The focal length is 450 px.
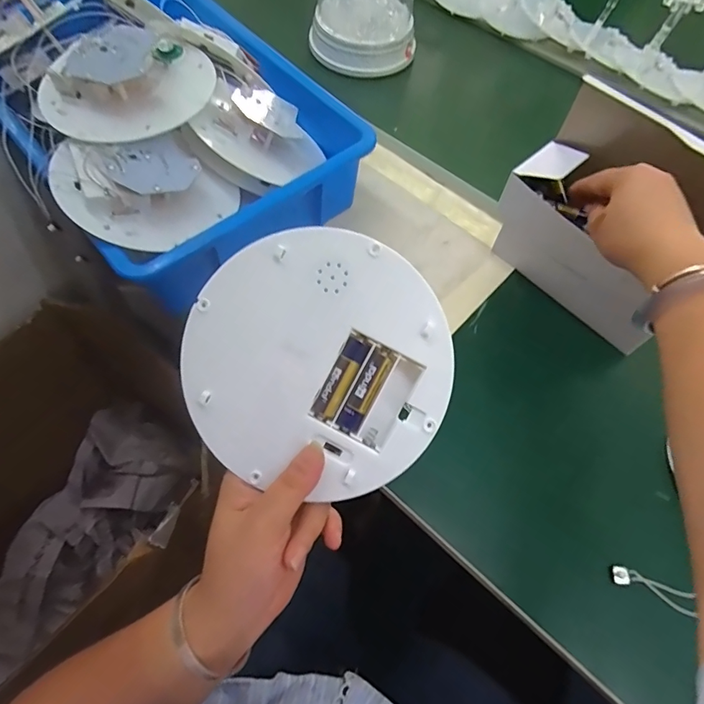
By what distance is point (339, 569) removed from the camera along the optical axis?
0.580m

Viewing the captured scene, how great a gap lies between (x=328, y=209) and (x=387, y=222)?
0.072 m

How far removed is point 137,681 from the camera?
25.7 centimetres

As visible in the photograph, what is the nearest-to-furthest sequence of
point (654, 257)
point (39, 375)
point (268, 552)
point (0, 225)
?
point (268, 552) < point (654, 257) < point (39, 375) < point (0, 225)

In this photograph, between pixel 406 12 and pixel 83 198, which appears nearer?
pixel 83 198

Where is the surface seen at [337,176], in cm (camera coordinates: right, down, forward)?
(-1.4, -16.8, 43.6)

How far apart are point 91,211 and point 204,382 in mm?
212

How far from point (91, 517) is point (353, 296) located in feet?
2.599

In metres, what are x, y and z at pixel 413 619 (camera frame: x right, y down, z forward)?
(0.074, 0.322, 0.545)

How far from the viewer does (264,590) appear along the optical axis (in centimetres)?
24.4

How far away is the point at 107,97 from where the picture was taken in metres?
0.401

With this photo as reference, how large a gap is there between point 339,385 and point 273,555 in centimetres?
9.7

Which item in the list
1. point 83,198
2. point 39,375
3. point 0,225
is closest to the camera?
point 83,198

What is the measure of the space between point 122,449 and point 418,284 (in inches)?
30.33

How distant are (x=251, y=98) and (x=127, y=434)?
656mm

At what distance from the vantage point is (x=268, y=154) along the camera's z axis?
1.452ft

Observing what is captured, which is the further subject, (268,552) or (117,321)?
(117,321)

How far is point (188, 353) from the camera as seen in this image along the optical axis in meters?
0.261

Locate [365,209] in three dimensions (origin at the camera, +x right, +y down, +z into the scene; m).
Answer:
(0.015, -0.161, 0.513)

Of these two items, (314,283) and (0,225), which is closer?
(314,283)

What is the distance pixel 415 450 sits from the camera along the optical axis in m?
0.255

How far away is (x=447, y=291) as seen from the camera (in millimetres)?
469

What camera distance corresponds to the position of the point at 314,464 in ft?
0.802
